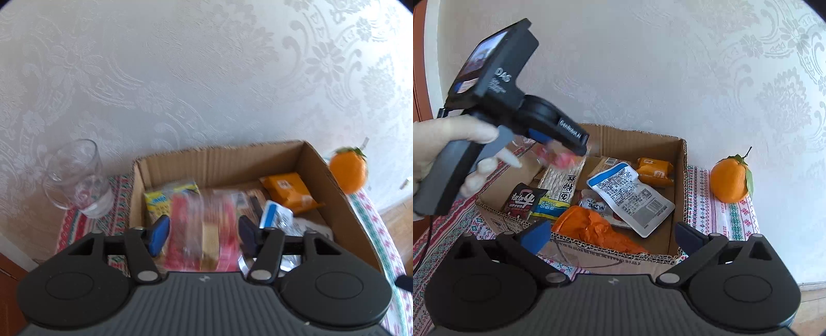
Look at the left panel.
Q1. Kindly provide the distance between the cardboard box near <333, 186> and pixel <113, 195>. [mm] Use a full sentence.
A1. The cardboard box near <333, 186> and pixel <113, 195> sit about 318 millimetres from each other.

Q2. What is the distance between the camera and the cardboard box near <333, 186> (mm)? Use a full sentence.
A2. The cardboard box near <333, 186> is at a depth of 213 millimetres.

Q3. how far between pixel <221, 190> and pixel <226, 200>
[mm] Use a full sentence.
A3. A straight line from pixel <221, 190> to pixel <226, 200> would be 26 millimetres long.

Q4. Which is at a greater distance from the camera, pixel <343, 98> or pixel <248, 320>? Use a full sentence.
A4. For pixel <343, 98> versus pixel <248, 320>, the deeper object is pixel <343, 98>.

